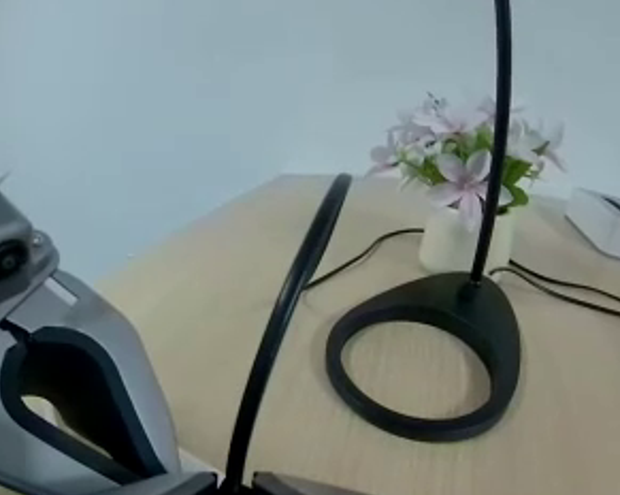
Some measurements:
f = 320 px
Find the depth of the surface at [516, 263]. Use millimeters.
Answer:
410
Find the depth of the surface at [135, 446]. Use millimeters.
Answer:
99
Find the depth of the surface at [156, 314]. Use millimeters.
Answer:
306
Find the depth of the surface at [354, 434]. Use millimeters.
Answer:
186
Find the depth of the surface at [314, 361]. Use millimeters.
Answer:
247
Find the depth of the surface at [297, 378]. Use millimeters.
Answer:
230
